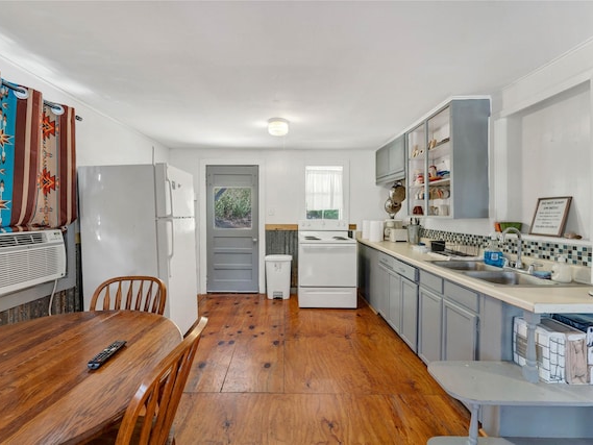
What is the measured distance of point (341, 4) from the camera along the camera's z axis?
1.41m

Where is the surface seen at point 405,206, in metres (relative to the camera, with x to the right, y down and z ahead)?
(1.58, -0.23, 4.35)

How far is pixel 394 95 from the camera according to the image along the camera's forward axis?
8.41 feet

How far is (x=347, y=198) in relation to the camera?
4687 mm

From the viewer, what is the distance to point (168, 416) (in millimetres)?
943

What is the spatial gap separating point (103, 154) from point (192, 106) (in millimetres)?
1061

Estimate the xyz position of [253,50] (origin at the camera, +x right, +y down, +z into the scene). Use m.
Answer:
(-0.27, -1.06, 1.81)

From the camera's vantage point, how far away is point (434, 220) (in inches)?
137

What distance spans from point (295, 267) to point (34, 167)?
348 cm

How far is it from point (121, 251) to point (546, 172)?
3385 millimetres

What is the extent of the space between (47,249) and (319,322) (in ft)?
8.74

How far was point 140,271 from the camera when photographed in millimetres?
2517

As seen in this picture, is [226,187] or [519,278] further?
[226,187]

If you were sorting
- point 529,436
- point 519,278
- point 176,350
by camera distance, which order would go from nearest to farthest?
point 176,350 < point 529,436 < point 519,278

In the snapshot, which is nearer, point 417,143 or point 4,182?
point 4,182

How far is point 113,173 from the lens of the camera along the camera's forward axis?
2.47 meters

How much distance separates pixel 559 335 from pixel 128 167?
3069 mm

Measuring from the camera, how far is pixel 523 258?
2.25 metres

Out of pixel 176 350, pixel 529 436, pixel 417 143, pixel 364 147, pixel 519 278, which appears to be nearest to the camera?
pixel 176 350

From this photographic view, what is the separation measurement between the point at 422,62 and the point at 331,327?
8.60 ft

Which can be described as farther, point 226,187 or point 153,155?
point 226,187

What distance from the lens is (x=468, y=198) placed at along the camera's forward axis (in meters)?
2.62

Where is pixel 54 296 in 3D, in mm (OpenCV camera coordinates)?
(-1904, 582, 2244)
